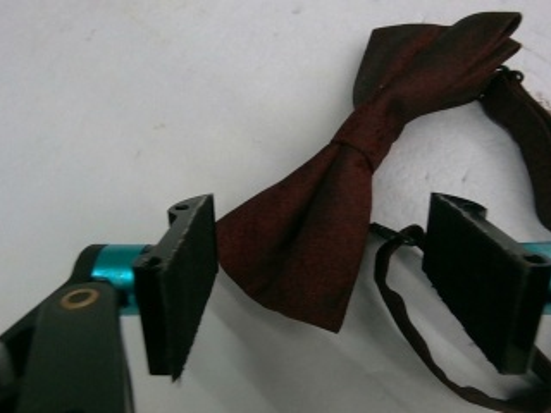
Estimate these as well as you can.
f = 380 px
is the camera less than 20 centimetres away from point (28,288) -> yes
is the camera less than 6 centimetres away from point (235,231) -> no
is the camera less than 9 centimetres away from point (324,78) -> no
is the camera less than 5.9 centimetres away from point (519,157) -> no
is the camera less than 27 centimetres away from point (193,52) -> yes
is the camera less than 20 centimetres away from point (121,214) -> yes
